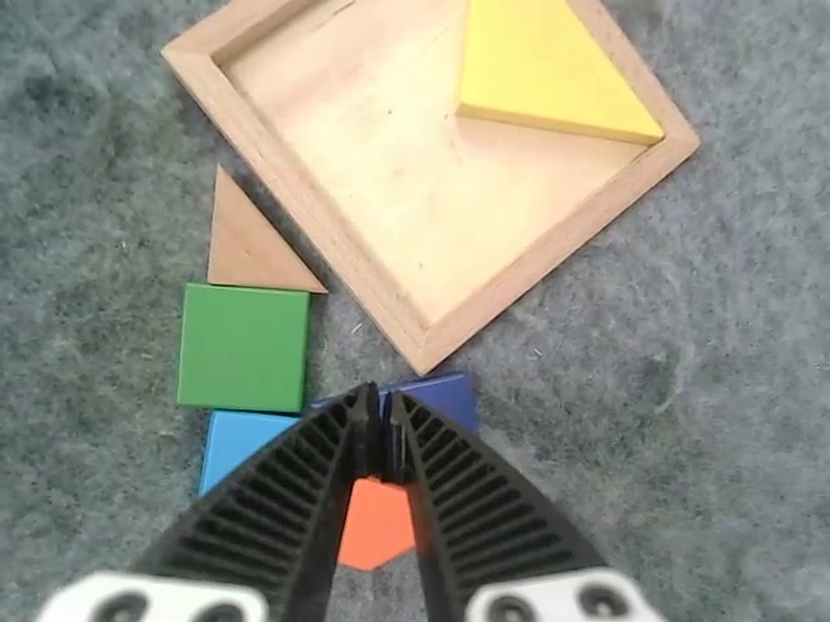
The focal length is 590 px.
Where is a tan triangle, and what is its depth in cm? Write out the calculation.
Location: (252, 242)
Opposite edges: (209, 282), (274, 227)
Size in the image = √((274 − 209)² + (282 − 227)²) = 85 px
Actual size ≈ 2.6 cm
Distance = focal length × actual size ÷ size in the image = 590 × 2.6 ÷ 85 = 18.0 cm
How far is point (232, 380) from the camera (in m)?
0.179
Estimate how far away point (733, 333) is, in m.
0.210
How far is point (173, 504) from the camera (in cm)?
18.3
